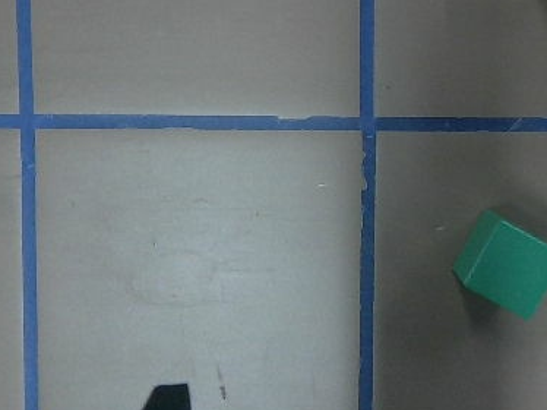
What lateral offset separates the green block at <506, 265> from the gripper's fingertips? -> 9.1 cm right
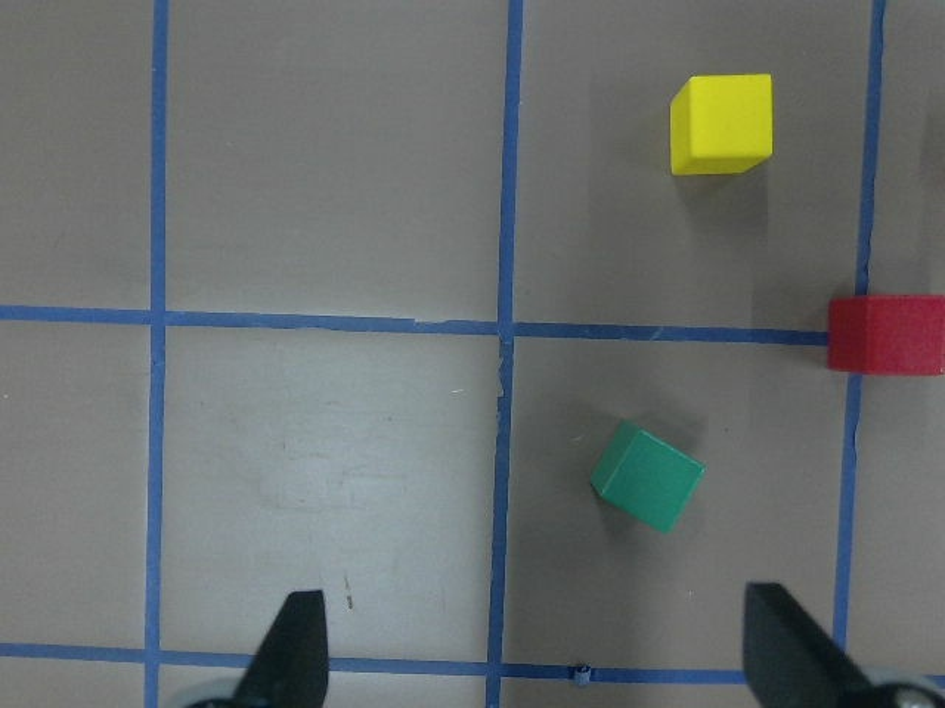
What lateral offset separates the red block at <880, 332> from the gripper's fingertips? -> 23.3 cm right
